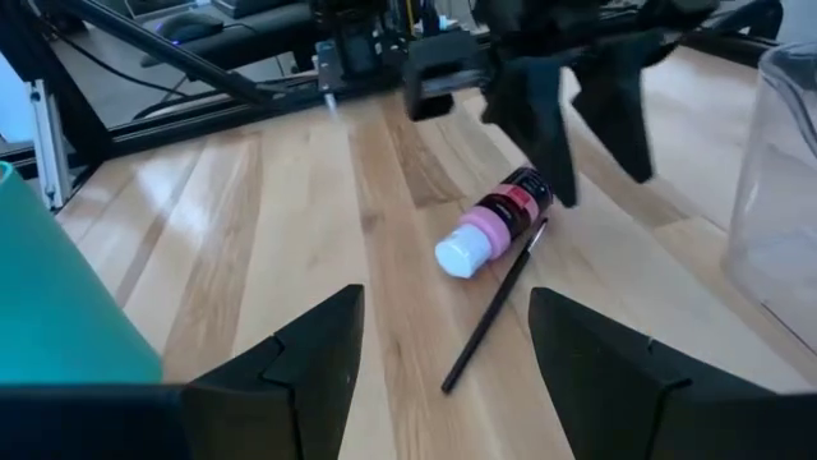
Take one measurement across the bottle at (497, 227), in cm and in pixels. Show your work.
Physical size: about 3.1 cm
Edge pixels: (475, 205), (511, 241)
Size in pixels = sqrt((511 - 475)^2 + (241 - 205)^2) = 51 px
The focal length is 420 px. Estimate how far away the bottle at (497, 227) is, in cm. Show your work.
Depth = focal length * physical size / size in pixels = 420 * 3.1 / 51 = 25.5 cm
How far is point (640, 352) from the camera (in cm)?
7.0
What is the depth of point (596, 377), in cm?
7.5
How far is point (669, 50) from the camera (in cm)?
24.4
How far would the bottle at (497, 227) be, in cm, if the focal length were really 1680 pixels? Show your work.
Depth = focal length * physical size / size in pixels = 1680 * 3.1 / 51 = 102.1 cm
